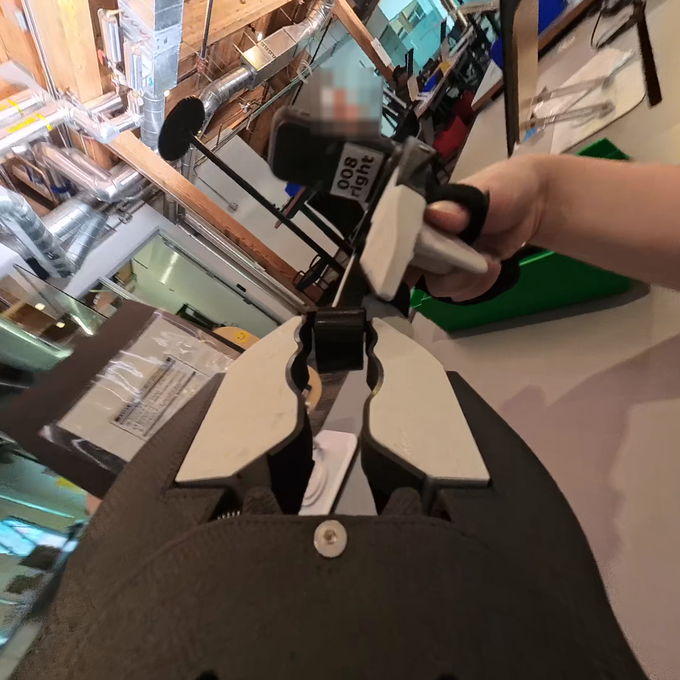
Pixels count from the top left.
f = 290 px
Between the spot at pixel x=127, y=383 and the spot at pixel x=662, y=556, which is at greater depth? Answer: The spot at pixel x=127, y=383 is deeper.
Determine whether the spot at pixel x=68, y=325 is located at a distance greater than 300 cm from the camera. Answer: Yes.
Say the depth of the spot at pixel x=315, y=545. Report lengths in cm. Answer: The camera is 4.9 cm from the spot at pixel x=315, y=545.
